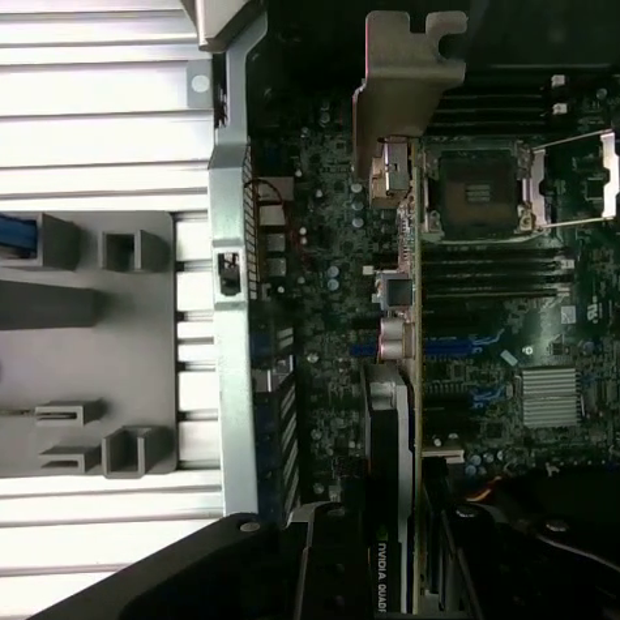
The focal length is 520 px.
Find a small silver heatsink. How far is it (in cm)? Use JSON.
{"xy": [548, 396], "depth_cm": 39.5}
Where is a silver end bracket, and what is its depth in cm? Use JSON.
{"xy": [407, 72], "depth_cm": 12.0}
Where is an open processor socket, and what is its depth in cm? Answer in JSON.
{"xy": [477, 196], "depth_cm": 39.2}
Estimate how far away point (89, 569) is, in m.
0.417
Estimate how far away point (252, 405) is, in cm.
24.4
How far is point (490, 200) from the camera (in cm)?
39.2
